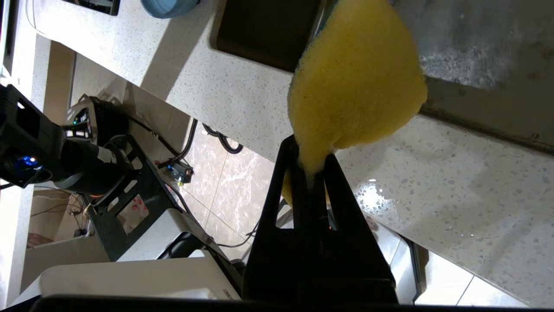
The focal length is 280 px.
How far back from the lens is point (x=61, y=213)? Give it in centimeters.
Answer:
271.1 centimetres
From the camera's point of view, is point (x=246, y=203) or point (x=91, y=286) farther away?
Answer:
point (x=246, y=203)
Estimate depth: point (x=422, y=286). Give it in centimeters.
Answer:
101.0 centimetres
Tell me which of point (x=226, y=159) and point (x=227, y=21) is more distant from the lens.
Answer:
point (x=226, y=159)
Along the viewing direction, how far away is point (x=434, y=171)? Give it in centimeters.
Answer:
23.3 centimetres
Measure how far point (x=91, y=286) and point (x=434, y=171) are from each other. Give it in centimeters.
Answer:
30.2 centimetres
